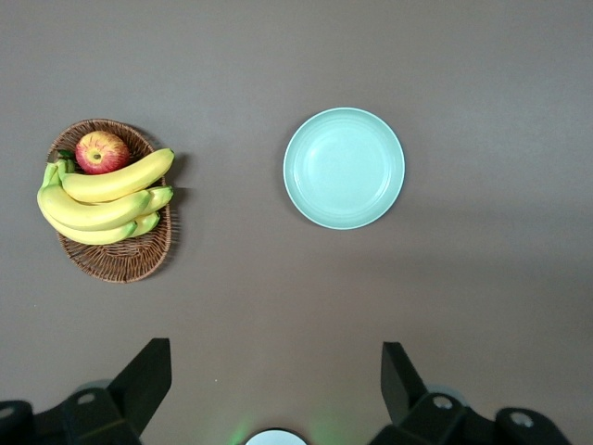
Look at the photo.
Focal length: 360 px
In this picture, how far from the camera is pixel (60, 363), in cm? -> Estimated at 70.3 centimetres.
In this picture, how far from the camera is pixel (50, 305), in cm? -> Estimated at 68.0 centimetres.
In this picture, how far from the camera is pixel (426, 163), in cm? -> Estimated at 60.8 centimetres.
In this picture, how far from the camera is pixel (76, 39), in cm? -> Estimated at 58.5 centimetres.
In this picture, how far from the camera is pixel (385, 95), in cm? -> Estimated at 58.9 centimetres.
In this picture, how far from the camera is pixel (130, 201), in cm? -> Estimated at 54.2 centimetres.
